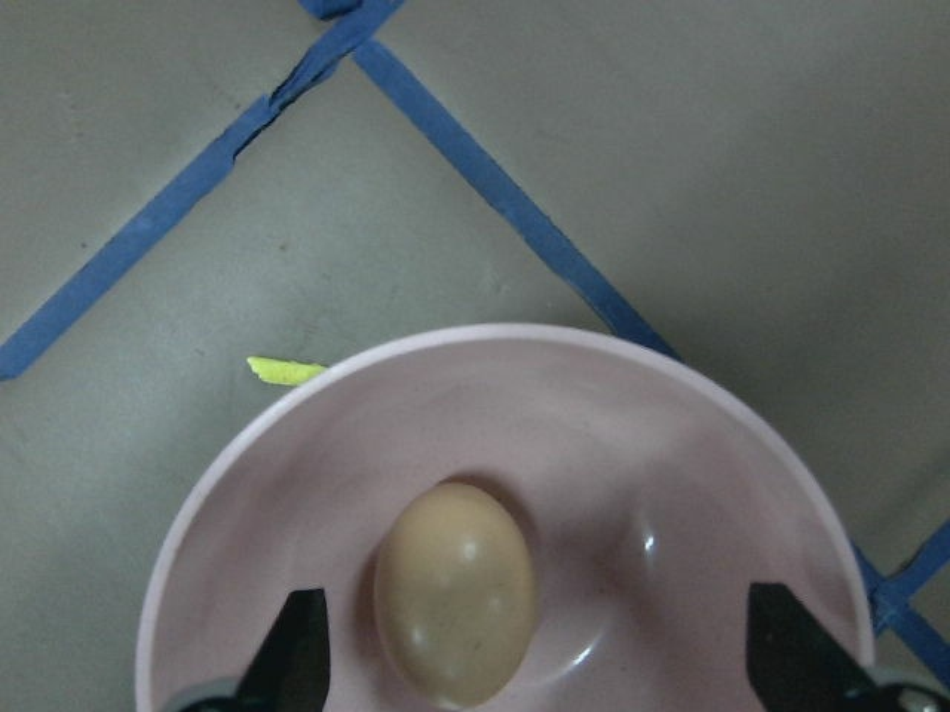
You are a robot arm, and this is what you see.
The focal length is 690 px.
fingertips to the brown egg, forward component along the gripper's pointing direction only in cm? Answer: approx. 1.2 centimeters
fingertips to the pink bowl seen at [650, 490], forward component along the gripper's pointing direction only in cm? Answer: approx. 2.9 centimeters
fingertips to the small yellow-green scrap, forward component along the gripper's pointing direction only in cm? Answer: approx. 4.8 centimeters
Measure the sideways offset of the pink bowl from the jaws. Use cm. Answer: 3.5 centimeters to the right
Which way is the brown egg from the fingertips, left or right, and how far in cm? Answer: 1.8 centimeters to the left
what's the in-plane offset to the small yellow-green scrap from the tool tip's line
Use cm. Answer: 7.3 centimeters to the left / 4.9 centimeters up
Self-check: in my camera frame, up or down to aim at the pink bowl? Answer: up
